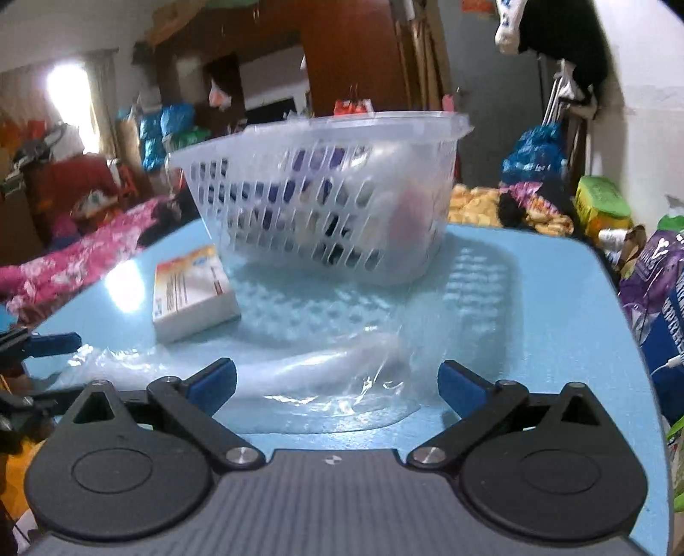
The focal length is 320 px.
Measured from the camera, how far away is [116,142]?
2.795m

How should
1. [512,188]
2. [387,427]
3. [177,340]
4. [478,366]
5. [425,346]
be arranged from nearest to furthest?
1. [387,427]
2. [478,366]
3. [425,346]
4. [177,340]
5. [512,188]

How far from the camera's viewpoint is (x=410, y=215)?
0.727 feet

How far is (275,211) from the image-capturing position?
0.267 meters

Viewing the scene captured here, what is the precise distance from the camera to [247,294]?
276 mm

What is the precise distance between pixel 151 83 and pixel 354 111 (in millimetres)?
2631

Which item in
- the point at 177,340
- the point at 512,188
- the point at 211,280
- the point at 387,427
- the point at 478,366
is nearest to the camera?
the point at 387,427

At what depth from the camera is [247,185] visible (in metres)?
0.265

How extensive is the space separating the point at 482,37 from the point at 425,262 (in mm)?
2696

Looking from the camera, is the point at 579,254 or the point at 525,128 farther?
the point at 525,128

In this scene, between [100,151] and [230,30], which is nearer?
[230,30]

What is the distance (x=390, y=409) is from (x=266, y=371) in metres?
0.076

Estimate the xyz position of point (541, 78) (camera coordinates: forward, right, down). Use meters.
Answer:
(1.787, 1.659, -1.676)

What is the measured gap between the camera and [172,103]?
9.319ft

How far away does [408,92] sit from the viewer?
81.06 inches

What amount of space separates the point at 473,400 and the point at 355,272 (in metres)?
0.178

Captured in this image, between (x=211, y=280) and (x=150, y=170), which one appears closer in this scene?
(x=211, y=280)

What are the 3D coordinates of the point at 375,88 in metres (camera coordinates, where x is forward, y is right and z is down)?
(2.101, 0.289, -1.499)

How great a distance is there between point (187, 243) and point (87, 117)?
3.710 m

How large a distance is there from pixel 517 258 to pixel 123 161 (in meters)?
4.002

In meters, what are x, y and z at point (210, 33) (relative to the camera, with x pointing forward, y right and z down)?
(2.231, -1.256, -2.491)

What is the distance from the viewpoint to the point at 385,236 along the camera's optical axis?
0.756 ft

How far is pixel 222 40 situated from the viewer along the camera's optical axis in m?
2.253
